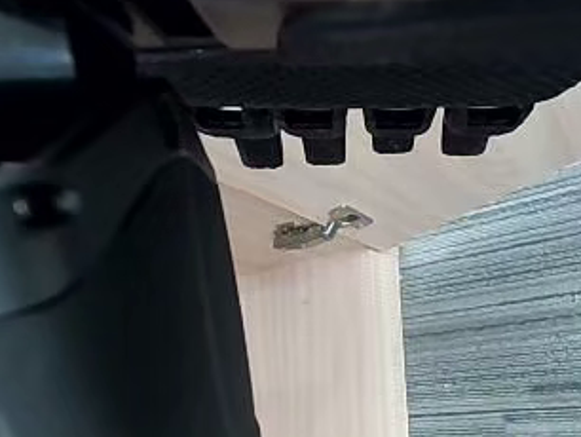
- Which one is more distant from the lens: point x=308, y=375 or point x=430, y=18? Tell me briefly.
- Point x=308, y=375 is farther.
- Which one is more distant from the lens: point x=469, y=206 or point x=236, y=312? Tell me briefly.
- Point x=469, y=206 is farther.
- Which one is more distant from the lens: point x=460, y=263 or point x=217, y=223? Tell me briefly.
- Point x=460, y=263 is farther.
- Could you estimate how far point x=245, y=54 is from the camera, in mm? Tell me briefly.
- About 67 millimetres.
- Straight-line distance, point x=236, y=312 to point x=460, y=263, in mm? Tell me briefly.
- That's roughly 635 millimetres.
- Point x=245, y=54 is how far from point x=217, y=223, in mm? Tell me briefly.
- Somewhere around 19 millimetres.
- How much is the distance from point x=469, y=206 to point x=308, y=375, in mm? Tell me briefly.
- They're about 279 millimetres apart.
